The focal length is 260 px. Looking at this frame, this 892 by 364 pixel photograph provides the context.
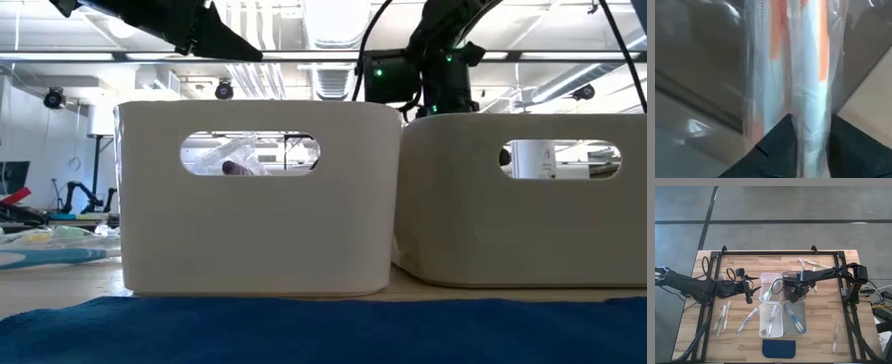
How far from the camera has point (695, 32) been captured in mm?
124

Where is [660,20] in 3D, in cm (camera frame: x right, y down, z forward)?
(-5.2, -3.2, 12.2)

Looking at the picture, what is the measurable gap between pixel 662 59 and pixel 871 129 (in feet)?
0.38

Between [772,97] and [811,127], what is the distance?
1.06 inches

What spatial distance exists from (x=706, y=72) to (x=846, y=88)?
7.2cm

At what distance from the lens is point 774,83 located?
0.359 feet

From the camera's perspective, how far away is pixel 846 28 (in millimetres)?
119

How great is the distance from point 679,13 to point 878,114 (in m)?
0.11

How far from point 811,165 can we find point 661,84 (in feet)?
0.29

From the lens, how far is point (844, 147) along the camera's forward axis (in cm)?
7.8

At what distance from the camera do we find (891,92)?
0.13 metres

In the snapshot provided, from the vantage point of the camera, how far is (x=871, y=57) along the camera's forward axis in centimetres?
12.5

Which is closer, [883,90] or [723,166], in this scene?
[883,90]

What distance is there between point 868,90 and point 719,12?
0.08 meters

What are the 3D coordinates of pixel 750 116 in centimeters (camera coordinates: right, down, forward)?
(-1.1, 1.4, 13.4)

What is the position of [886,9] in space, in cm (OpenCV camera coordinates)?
(5.2, -3.7, 11.4)

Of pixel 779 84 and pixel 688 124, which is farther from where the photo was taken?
pixel 688 124

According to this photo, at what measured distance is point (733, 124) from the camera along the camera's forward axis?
14.2cm

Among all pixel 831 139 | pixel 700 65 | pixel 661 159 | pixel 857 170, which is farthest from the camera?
pixel 661 159

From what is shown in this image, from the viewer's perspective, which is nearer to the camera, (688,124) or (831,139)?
(831,139)

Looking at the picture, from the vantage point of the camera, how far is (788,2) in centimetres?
9.1

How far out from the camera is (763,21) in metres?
0.10

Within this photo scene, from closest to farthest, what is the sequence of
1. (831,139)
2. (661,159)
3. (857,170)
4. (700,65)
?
(857,170), (831,139), (700,65), (661,159)
